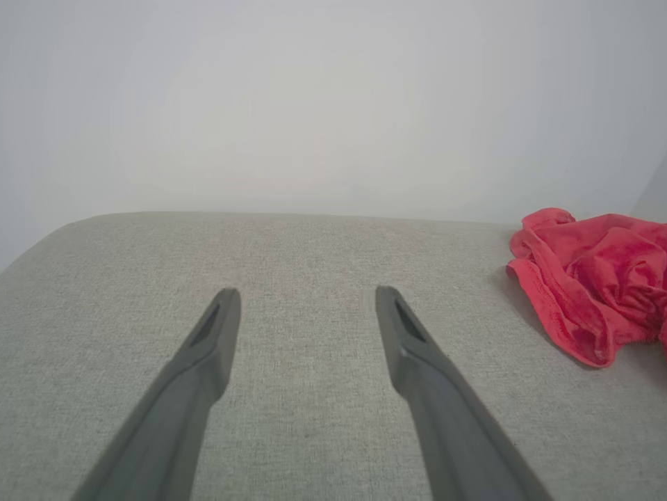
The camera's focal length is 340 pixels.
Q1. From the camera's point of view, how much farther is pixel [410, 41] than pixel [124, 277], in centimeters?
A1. 16.3 centimeters.

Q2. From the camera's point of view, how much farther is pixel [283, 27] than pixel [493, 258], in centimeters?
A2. 7.0 centimeters.

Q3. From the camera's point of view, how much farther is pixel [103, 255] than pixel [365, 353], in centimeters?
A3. 9.3 centimeters.

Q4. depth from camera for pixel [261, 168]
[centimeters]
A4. 56.6 centimeters.

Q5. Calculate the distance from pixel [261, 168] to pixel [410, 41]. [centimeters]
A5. 29.5 centimeters.

